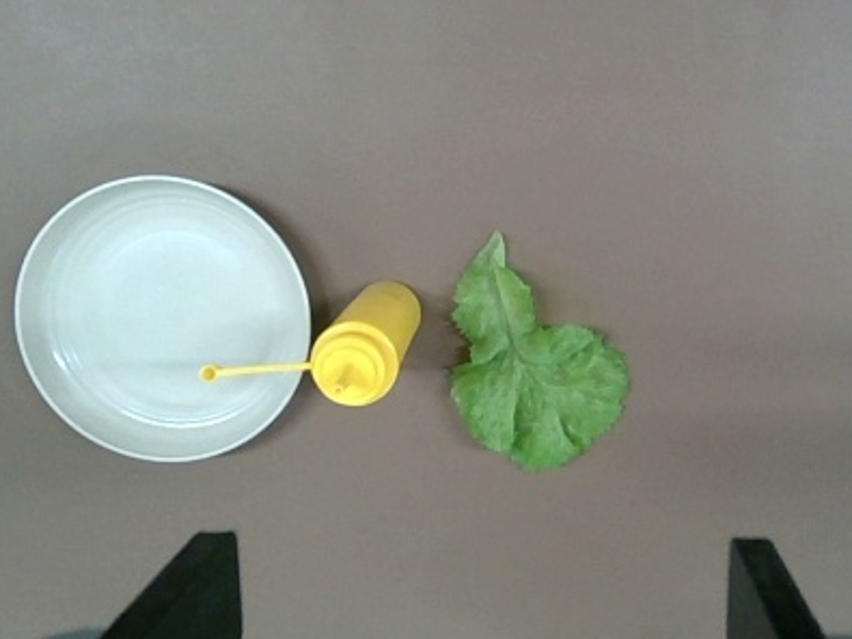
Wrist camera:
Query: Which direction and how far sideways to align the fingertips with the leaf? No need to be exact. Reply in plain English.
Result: From here, 0.01 m to the right.
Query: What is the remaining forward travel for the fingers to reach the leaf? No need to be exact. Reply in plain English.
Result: Still 0.42 m.
